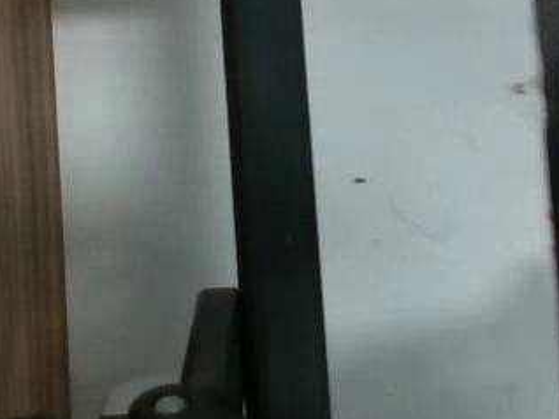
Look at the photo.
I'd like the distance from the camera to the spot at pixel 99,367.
9.9 inches
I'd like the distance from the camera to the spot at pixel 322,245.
9.9 inches
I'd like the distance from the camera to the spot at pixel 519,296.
9.8 inches
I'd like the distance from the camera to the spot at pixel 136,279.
9.9 inches
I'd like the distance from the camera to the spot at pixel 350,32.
10.1 inches
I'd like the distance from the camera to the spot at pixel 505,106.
10.0 inches
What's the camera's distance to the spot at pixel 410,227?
9.9 inches
